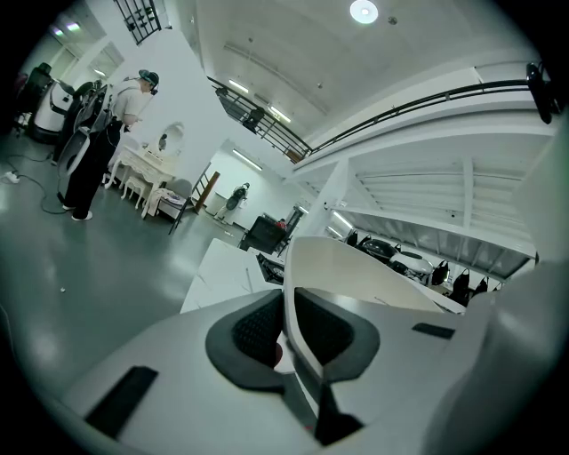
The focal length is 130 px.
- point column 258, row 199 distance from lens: 4.80 m
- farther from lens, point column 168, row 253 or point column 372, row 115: Point column 372, row 115
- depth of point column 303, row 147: 4.65 m
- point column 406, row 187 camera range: 1.75 m
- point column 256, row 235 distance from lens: 1.91 m
